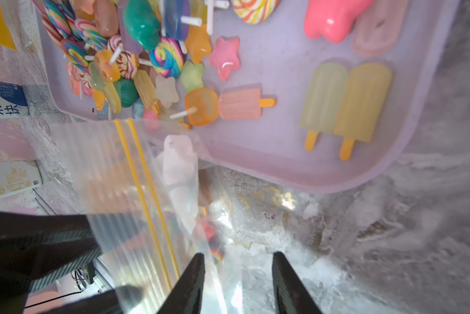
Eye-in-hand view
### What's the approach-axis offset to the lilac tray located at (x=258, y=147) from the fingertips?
Still 1.4 inches.

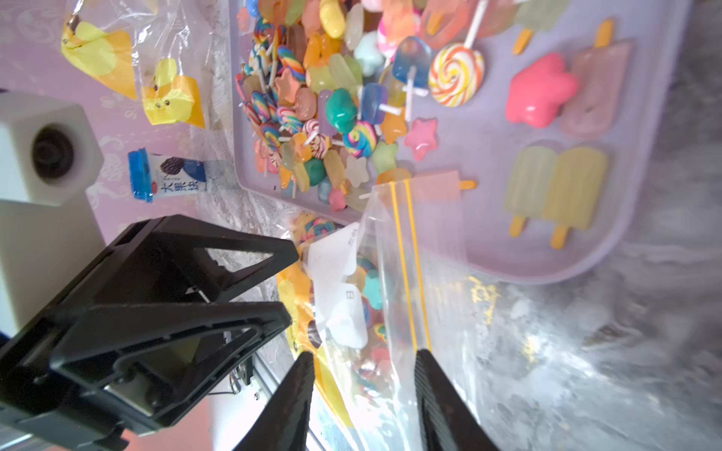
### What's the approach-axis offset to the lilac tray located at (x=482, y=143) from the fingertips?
Still 2.4 inches.

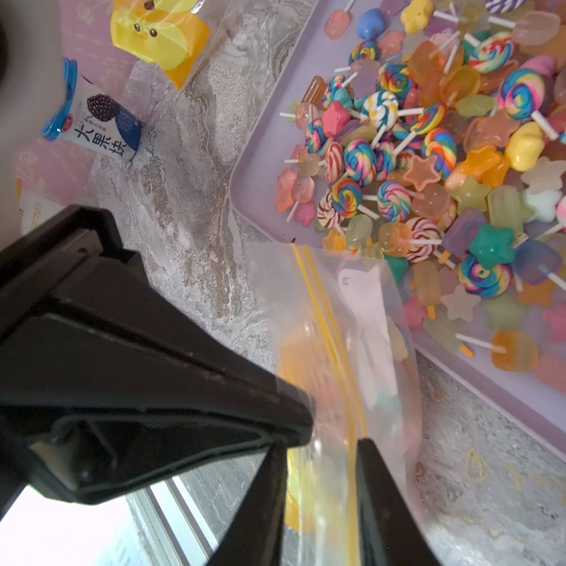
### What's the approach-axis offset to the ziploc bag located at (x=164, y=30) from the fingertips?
Still 14.6 inches.

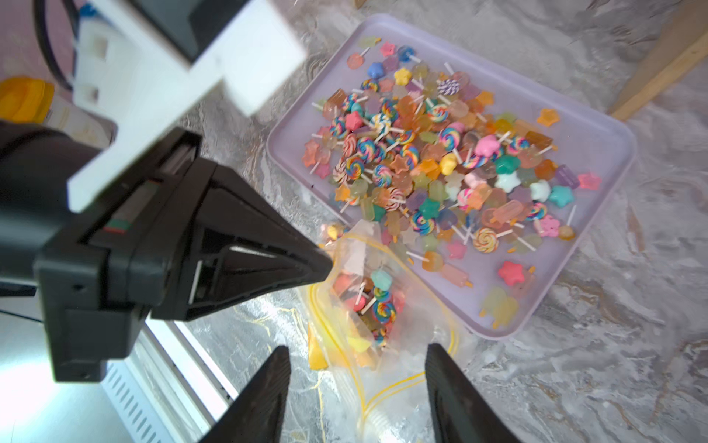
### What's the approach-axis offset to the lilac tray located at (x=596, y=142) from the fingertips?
Still 9.0 inches.

